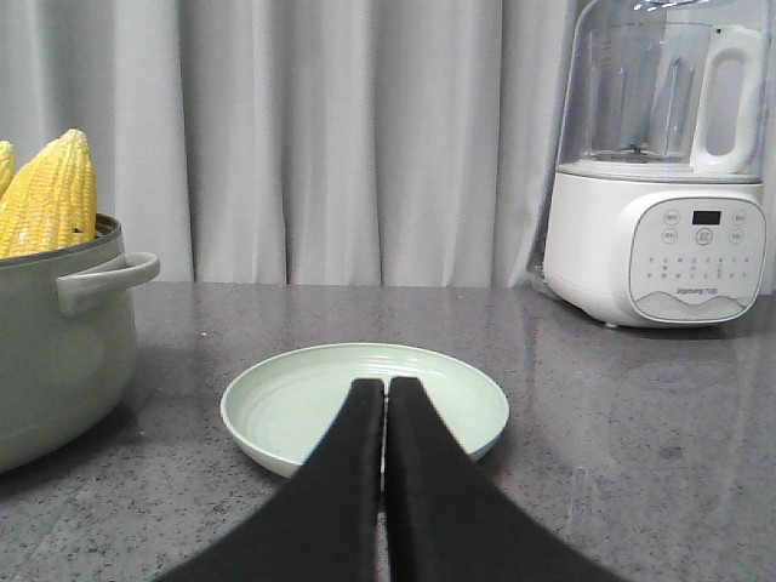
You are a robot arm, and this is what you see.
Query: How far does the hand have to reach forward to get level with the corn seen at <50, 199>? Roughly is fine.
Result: 12 inches
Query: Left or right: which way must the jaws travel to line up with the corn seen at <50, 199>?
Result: Left
